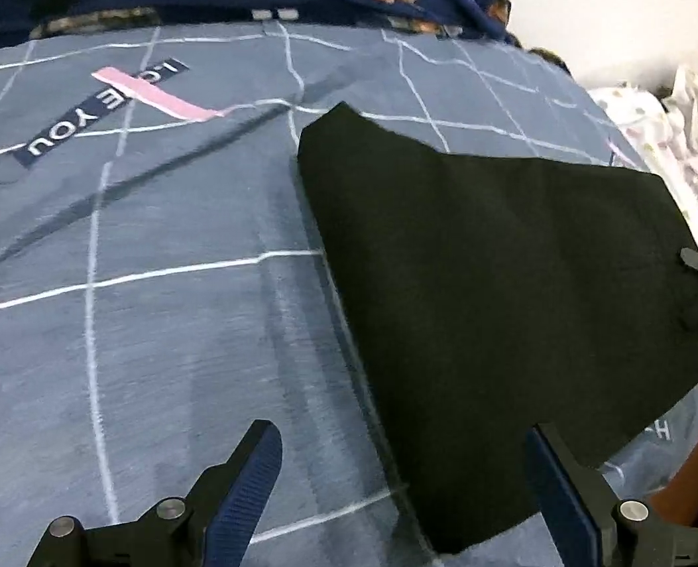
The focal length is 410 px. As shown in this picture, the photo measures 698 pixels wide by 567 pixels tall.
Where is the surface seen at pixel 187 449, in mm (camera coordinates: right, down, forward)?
(-68, 65, 147)

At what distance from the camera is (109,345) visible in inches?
6.21

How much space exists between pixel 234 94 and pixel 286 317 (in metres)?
0.179

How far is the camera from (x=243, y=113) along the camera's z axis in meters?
0.254

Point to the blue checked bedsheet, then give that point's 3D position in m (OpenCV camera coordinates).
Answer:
[133, 294], at (-0.102, 0.003, 0.174)

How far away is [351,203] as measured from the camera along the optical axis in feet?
0.694

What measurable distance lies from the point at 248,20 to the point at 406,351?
0.352 m

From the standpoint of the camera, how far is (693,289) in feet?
0.686

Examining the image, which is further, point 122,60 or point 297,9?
point 297,9

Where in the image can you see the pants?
(504, 294)

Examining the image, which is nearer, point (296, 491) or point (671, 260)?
point (296, 491)

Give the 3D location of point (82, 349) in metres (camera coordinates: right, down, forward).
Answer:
(-0.120, 0.026, 0.152)

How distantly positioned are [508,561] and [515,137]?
374mm

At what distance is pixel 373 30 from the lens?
15.30 inches

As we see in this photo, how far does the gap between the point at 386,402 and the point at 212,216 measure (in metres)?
0.132

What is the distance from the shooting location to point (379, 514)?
15.4cm

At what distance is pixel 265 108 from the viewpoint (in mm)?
265

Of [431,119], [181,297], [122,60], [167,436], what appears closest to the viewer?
[167,436]

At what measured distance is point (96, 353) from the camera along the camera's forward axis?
154 millimetres
